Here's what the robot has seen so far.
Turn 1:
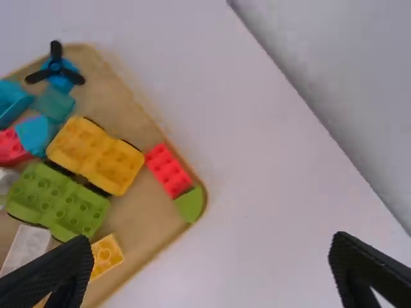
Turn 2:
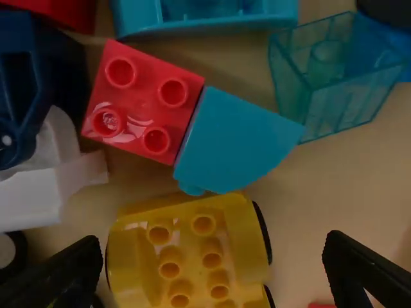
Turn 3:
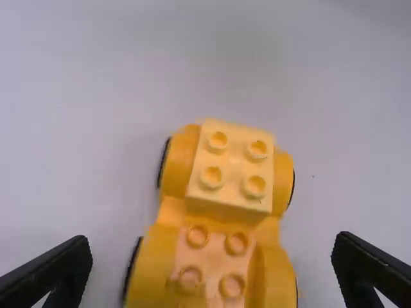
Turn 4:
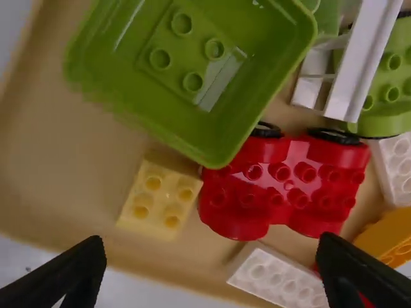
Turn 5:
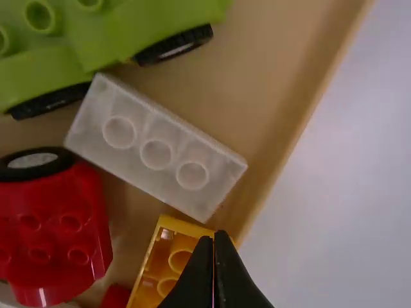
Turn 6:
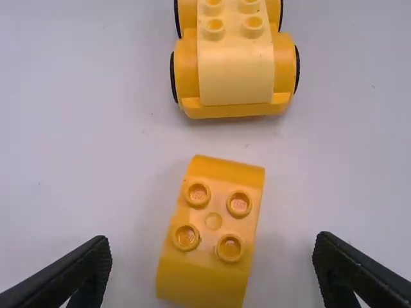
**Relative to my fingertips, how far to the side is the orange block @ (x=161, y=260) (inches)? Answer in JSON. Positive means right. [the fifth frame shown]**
{"right_in": -1}

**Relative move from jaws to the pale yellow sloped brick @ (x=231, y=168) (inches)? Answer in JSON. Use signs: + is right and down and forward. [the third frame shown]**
{"right_in": 0, "down_in": -1, "forward_in": 1}

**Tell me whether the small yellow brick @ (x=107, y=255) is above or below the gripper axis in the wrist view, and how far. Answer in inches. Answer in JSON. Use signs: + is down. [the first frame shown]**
{"down_in": 5}

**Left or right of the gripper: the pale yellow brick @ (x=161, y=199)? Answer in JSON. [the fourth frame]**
{"value": "left"}

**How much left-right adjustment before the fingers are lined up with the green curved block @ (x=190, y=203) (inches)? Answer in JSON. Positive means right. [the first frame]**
{"right_in": -1}

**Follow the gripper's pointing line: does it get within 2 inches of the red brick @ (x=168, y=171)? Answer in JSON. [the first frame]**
{"value": false}

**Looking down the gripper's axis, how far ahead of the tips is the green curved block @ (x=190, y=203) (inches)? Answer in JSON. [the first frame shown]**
{"value_in": 6}

